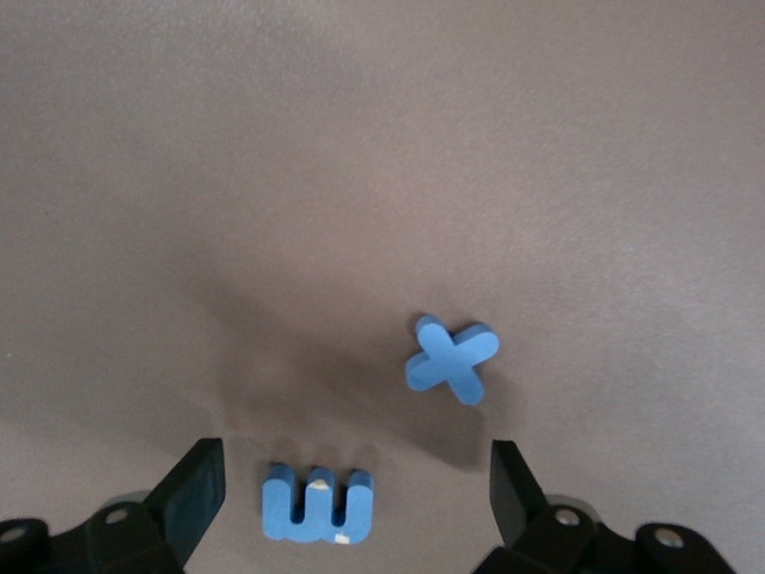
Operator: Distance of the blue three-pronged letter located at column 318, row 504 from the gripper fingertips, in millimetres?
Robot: 19 millimeters
